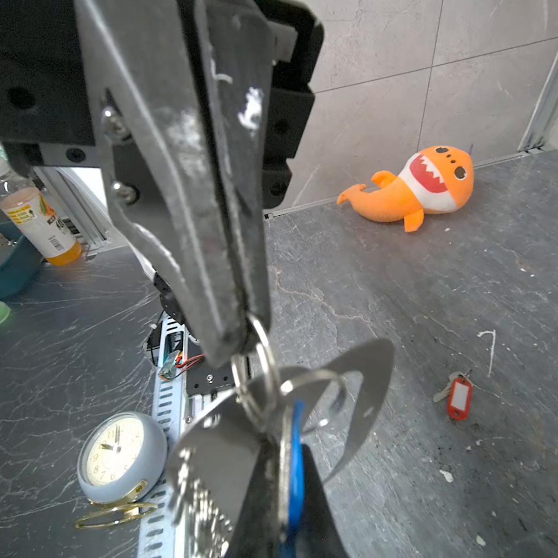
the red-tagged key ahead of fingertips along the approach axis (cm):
21.4
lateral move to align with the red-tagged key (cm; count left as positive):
-21.1
